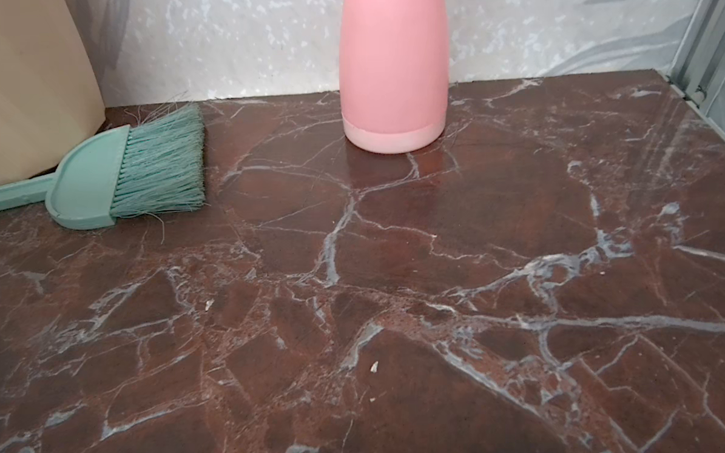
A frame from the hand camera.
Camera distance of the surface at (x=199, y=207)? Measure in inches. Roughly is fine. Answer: 12 inches.
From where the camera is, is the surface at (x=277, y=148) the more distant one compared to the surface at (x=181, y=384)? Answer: Yes.
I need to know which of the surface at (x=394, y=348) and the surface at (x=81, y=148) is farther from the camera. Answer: The surface at (x=81, y=148).
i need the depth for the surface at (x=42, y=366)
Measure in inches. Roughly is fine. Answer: 8 inches.
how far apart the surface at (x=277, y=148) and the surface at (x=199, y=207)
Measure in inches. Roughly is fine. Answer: 3 inches.
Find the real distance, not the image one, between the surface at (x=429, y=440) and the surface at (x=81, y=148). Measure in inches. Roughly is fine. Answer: 14 inches.
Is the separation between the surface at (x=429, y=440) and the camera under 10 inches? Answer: Yes.
